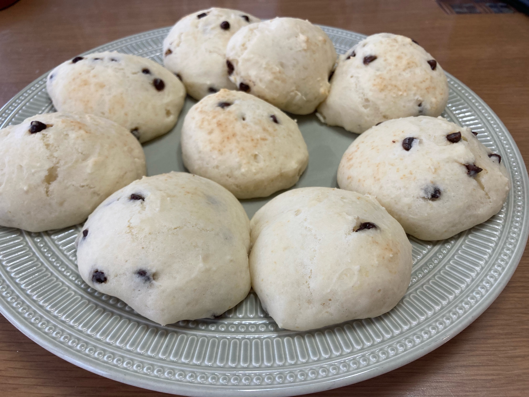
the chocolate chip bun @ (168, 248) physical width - 80 millimeters
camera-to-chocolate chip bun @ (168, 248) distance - 215 millimeters
